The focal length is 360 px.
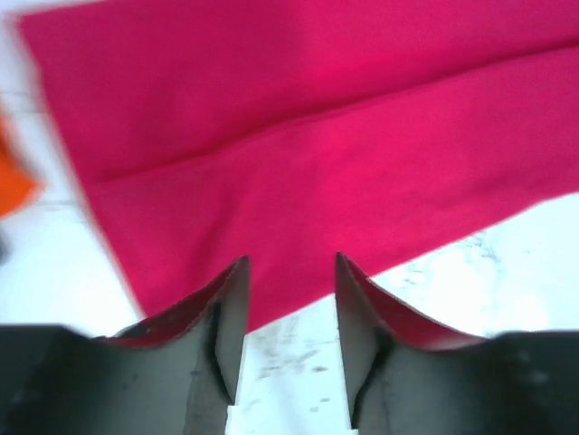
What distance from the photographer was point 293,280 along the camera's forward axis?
0.25m

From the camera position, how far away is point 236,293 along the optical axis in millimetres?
110

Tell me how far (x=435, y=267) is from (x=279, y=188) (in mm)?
151

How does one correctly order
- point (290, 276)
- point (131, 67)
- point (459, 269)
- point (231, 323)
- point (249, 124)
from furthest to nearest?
point (459, 269) > point (290, 276) > point (249, 124) > point (131, 67) > point (231, 323)

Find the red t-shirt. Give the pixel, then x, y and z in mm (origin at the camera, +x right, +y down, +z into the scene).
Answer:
[317, 136], at (14, -52, 224)

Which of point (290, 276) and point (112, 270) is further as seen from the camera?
point (290, 276)

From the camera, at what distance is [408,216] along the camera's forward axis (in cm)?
26.1

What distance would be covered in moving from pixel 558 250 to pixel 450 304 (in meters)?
0.12

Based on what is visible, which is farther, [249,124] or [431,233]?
[431,233]

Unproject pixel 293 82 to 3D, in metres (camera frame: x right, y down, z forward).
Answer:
(-0.001, -0.080, 0.208)

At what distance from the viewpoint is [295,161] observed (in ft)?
0.74

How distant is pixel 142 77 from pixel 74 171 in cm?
6.3

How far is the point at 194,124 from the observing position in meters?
0.20

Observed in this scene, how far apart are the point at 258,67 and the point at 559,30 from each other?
0.22 meters

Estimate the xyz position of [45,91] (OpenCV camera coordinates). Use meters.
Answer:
(-0.125, -0.064, 0.177)

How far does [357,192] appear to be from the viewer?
0.799ft

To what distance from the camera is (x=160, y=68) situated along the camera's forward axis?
187mm

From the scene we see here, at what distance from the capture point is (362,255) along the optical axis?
0.26 meters
